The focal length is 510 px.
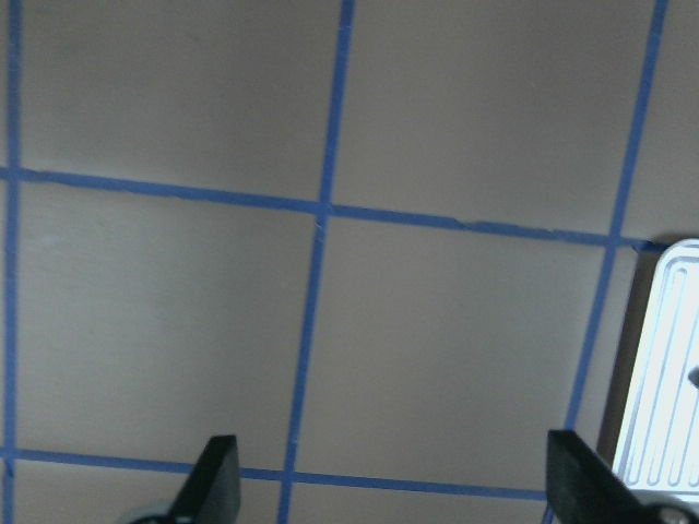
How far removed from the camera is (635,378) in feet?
1.453

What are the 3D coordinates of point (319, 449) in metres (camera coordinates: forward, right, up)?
(0.446, -0.028, -0.164)

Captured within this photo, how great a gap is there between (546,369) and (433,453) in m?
0.124

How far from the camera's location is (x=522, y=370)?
439 mm

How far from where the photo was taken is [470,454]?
45.3 cm

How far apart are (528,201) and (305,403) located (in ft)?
0.823

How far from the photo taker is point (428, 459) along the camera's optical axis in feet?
1.484

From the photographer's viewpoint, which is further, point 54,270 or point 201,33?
point 54,270

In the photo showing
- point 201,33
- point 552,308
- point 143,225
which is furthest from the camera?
point 552,308

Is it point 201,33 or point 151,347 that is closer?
point 201,33

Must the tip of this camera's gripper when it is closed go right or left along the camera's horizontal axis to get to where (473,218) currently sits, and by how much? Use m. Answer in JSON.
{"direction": "right", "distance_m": 0.086}

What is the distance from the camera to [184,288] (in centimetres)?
41.2

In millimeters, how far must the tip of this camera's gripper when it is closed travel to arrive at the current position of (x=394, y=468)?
320

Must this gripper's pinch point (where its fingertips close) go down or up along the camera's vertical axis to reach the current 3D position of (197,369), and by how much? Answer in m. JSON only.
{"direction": "down", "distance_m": 0.033}

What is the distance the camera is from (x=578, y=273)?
1.392 feet

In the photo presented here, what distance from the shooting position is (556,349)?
0.437 metres

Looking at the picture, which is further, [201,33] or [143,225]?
[143,225]

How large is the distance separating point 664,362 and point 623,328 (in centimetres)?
5.1

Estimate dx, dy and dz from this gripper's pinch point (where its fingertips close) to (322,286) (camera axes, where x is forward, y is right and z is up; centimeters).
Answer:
(25.6, -3.6, 3.8)

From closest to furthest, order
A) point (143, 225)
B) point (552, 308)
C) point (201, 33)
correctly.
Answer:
1. point (201, 33)
2. point (143, 225)
3. point (552, 308)

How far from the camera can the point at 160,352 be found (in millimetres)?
422

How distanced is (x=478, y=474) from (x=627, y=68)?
362 millimetres

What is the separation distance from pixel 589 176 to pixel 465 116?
112 millimetres

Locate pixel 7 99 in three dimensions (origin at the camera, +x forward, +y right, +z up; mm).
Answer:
(377, -258, 121)

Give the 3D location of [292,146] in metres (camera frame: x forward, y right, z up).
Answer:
(0.393, -0.046, 0.089)

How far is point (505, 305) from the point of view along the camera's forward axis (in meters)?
0.427

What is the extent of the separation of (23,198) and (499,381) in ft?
1.361
